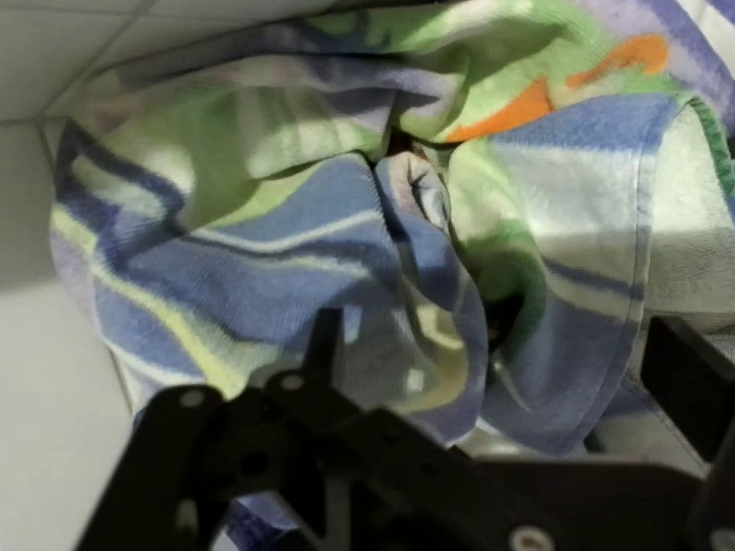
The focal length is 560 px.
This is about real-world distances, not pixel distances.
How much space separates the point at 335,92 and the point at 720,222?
0.17 m

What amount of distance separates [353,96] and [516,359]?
13.9 cm

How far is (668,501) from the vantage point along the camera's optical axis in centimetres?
8.5

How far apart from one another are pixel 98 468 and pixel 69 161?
0.14 meters

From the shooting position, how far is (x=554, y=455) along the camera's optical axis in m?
0.24

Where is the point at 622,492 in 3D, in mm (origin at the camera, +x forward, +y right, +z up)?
(87, 40, -34)

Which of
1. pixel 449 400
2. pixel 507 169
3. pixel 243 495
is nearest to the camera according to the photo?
pixel 243 495

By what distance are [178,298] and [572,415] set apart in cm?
16.6

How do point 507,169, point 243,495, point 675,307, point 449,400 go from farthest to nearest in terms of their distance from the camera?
point 507,169 > point 675,307 > point 449,400 > point 243,495

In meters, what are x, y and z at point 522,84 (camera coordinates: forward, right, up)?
(0.266, 0.074, 0.092)

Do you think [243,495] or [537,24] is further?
[537,24]

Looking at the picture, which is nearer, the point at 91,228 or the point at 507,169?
the point at 91,228

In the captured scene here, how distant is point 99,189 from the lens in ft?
0.74

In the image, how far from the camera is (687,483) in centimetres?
8.9

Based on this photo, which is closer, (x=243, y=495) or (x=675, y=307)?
(x=243, y=495)

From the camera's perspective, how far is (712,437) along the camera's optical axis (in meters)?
0.13

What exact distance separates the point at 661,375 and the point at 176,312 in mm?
163

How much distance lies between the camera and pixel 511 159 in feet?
0.89

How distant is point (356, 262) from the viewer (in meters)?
0.22

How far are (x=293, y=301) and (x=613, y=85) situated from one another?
171 millimetres

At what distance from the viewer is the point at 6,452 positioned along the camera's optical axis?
0.25 m

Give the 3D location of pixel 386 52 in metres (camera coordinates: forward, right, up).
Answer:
(0.234, 0.008, 0.093)

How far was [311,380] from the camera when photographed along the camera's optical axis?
11.6cm
